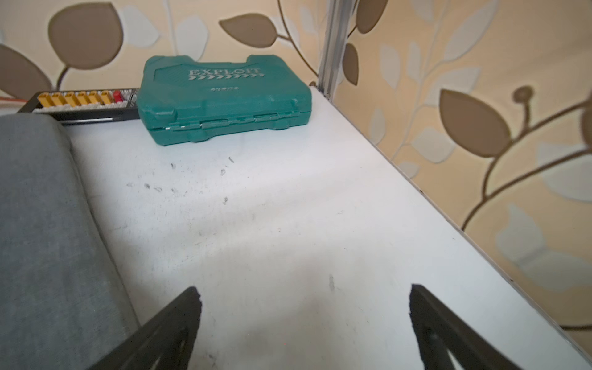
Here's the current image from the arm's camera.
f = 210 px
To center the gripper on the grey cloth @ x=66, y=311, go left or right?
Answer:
Left, judging by the image.
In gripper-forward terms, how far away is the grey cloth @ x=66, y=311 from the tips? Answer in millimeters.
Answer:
Estimated 27 mm.
